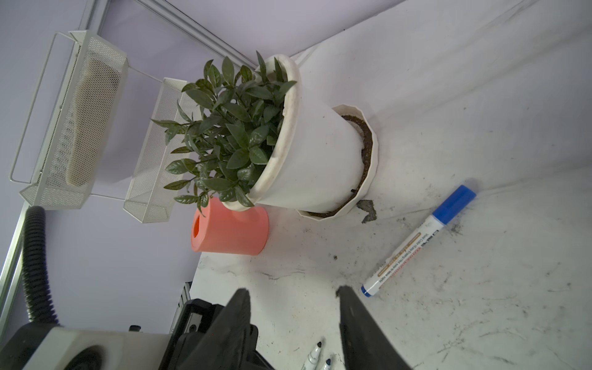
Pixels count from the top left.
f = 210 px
> If the image were mirrored left to right before planning, on which side, left or right, would the blue cap at pixel (463, 194) appear?
left
> Which way should the camera turn, left or right, for the blue cap at pixel (463, 194) to leave the frame before whatever is at the centre of the current view does?
left
